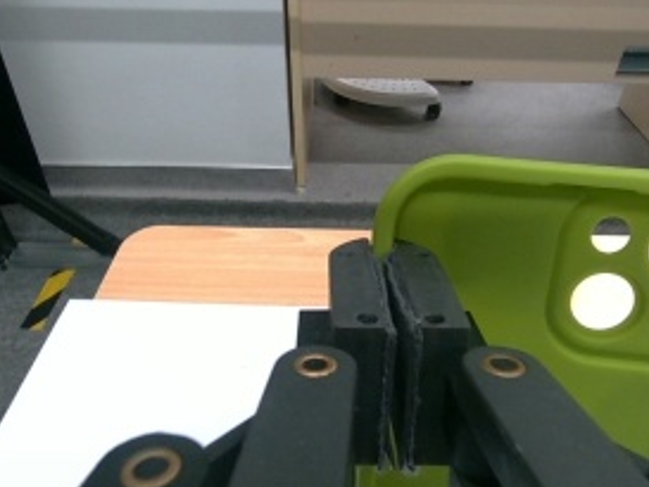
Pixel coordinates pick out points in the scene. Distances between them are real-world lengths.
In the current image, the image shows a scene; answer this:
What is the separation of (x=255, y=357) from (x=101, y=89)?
4.119 feet

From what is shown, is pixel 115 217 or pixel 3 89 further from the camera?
pixel 115 217

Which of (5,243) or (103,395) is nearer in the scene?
(103,395)

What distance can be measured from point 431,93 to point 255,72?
0.747 meters

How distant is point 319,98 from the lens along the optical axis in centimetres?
197.4

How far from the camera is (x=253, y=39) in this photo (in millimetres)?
1225

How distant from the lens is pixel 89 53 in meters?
1.255

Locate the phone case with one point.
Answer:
(524, 307)

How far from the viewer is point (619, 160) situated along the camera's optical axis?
64.89 inches

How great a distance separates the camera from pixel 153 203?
148.1cm

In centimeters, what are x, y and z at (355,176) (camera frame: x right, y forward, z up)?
(9.5, 157.5, 20.2)

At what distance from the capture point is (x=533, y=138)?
1.741m

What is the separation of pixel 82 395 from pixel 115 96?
4.058 feet

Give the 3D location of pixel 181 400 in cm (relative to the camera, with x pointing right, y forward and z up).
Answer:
(-7.1, 25.4, -7.8)

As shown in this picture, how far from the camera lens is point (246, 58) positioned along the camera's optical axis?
49.50 inches

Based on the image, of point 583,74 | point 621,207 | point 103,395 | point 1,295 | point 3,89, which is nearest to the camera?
point 621,207

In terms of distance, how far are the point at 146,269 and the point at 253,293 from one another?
7.9 cm

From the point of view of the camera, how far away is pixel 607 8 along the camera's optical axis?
46.67 inches
